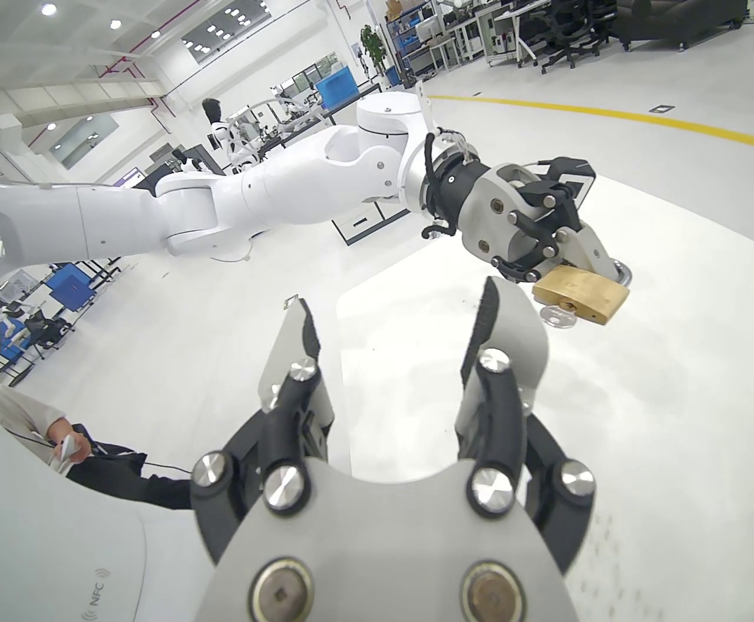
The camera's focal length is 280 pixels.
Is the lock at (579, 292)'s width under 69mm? yes
